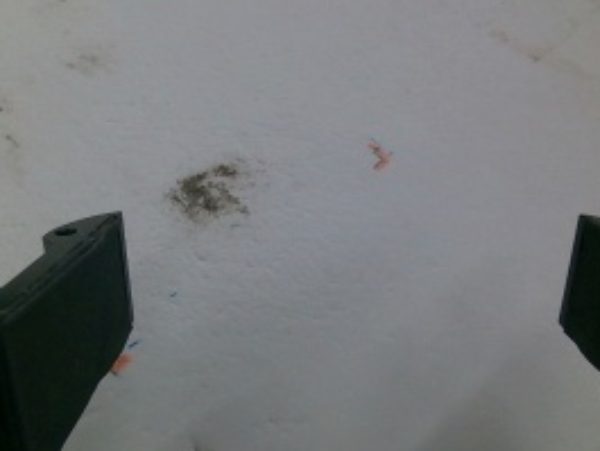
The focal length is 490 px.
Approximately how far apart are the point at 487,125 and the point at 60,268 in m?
0.151

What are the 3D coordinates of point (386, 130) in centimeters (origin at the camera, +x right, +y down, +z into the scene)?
(2.9, -3.3, 16.8)

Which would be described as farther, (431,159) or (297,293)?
(431,159)

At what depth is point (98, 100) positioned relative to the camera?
16.4 cm

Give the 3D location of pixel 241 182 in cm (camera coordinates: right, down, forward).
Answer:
(-1.8, -1.3, 15.0)

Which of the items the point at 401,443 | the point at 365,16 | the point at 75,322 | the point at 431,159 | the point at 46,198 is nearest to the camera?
the point at 75,322

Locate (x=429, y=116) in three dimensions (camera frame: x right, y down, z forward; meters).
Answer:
(0.046, -0.039, 0.174)

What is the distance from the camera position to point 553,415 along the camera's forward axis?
0.120 m

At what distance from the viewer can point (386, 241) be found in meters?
0.143

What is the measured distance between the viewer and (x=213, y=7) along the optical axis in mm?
199

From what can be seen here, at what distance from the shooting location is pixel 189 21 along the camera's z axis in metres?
0.192

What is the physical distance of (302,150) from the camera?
0.522 ft

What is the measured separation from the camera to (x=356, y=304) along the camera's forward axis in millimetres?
131

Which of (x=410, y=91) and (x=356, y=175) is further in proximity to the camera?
(x=410, y=91)

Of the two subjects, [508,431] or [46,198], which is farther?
[46,198]

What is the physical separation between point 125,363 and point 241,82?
0.104 meters

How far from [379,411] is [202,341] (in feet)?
0.149

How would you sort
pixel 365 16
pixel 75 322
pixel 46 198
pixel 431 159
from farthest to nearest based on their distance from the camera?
pixel 365 16 > pixel 431 159 > pixel 46 198 > pixel 75 322

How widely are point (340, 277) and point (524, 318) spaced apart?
0.051m

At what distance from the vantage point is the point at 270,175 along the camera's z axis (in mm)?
152

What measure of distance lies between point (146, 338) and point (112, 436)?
0.023m

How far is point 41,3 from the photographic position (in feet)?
0.626

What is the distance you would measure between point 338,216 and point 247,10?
106mm
